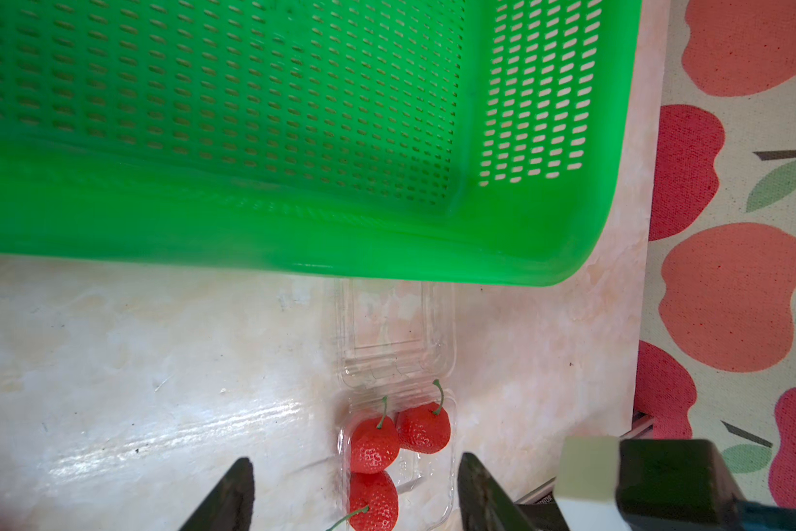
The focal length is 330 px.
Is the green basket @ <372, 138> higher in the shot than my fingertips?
Yes.
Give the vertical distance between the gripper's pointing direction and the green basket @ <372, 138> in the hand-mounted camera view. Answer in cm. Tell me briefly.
About 7.2 cm up.
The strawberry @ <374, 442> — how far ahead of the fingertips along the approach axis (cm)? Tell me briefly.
Approximately 8.8 cm.
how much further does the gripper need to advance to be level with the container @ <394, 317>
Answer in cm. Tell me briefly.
Around 15.2 cm forward.
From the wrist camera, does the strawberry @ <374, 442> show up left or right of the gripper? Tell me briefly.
The answer is right.
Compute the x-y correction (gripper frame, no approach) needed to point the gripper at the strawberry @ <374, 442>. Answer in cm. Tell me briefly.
Move 1.5 cm right and 9.7 cm down.
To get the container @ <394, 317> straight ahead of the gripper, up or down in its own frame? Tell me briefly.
It's down.
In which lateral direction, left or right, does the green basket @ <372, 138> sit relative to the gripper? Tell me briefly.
From what I can see, right.
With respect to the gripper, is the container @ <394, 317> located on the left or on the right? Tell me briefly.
Right for the container @ <394, 317>.
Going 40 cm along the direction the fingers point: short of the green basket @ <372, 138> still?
no
